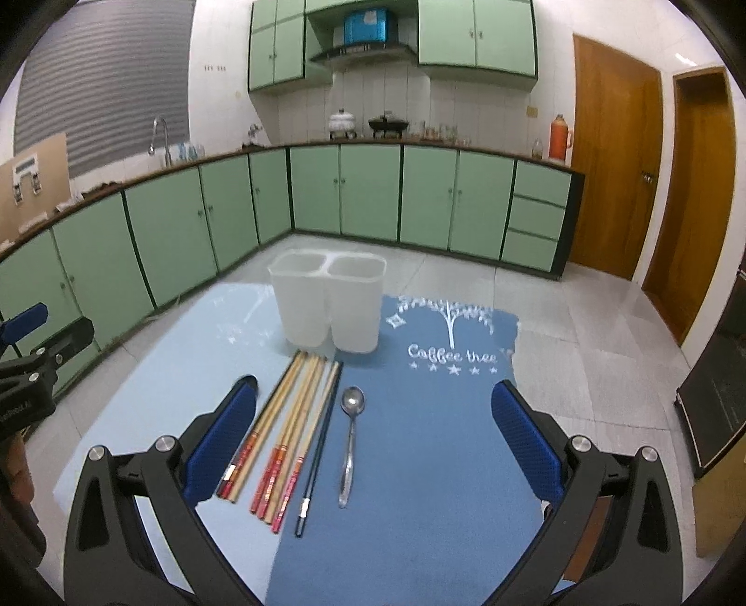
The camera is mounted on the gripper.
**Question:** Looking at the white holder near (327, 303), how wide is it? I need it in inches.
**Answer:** 5.7 inches.

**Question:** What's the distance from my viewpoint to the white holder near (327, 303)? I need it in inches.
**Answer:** 14.7 inches.

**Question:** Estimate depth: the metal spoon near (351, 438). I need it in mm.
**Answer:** 287 millimeters.

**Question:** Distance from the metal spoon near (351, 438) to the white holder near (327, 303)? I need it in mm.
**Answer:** 175 millimeters.

